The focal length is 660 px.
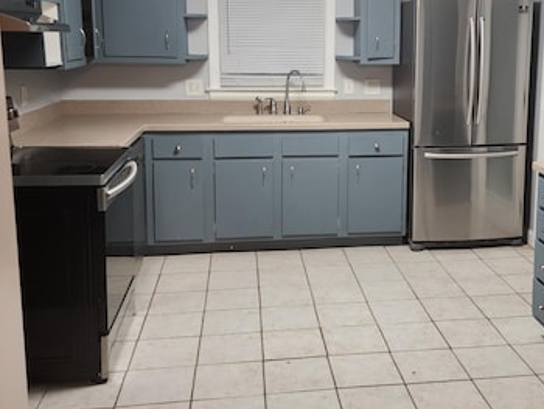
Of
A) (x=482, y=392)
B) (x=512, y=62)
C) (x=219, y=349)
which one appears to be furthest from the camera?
(x=512, y=62)

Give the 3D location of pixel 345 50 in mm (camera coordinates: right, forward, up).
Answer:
(558, 4892, 1167)

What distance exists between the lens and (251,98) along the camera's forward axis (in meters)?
4.92

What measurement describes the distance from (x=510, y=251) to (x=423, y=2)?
1.80 meters

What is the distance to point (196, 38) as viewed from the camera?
481 centimetres

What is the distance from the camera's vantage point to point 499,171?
4.38 m

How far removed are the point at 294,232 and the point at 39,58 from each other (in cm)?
220

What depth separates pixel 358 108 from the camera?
4.95m

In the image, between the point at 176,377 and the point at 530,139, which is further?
the point at 530,139

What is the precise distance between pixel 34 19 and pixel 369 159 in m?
2.40

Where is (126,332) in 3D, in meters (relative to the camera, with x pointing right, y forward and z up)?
(-0.71, 3.43, -0.62)

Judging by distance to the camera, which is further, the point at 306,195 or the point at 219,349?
the point at 306,195

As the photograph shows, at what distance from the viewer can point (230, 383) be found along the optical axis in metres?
2.89

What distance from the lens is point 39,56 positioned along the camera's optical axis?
112 inches

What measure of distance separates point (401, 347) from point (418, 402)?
474 millimetres

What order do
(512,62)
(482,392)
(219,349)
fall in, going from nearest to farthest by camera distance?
(482,392) → (219,349) → (512,62)

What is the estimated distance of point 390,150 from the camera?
4.45 m

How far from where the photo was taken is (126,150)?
3.34 metres

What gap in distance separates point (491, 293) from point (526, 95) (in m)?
1.40

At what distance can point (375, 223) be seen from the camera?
15.0 ft

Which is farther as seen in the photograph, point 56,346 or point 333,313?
point 333,313

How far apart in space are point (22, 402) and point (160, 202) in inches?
130

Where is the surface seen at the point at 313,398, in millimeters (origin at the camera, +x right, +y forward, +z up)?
(173, 2734, -781)
